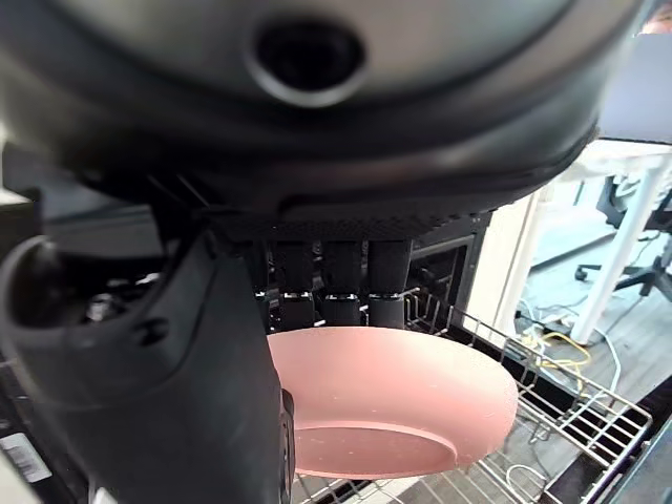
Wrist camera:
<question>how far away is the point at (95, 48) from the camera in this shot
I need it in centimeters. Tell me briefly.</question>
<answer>Roughly 4.0 centimetres.</answer>
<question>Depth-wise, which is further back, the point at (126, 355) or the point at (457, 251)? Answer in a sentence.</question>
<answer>My answer is the point at (457, 251).</answer>
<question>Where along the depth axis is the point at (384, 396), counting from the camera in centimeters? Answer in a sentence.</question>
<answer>It's roughly 11.3 centimetres from the lens.</answer>
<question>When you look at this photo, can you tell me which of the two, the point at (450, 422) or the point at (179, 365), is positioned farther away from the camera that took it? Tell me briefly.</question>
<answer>The point at (450, 422), I'd say.</answer>
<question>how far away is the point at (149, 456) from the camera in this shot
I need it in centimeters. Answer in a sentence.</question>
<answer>The depth is 5.7 centimetres.</answer>
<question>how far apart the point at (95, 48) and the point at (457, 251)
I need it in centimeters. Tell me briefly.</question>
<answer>Around 54.6 centimetres.</answer>
